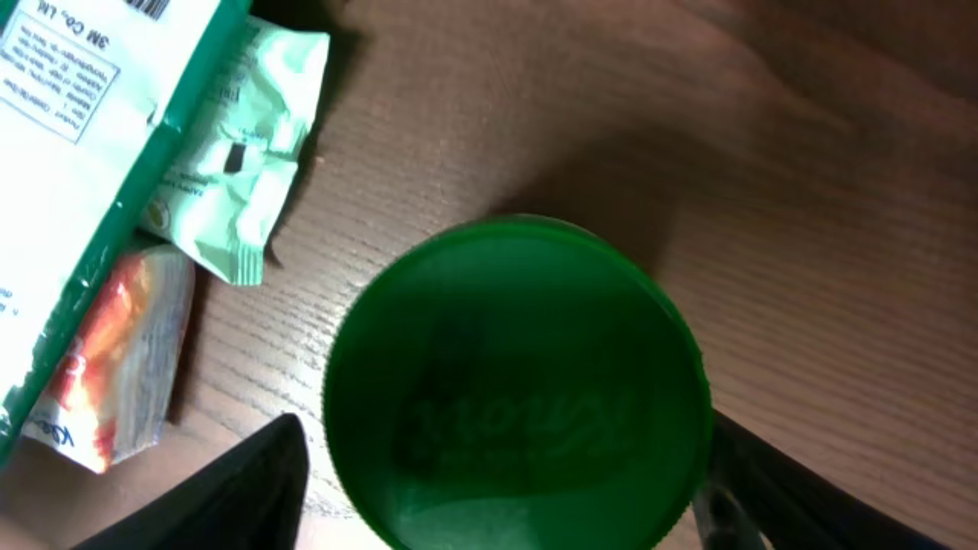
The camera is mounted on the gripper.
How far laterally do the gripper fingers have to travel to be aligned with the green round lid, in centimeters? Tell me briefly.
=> Something like 0.6 cm to the right.
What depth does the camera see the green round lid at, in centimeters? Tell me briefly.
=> About 8.0 cm.
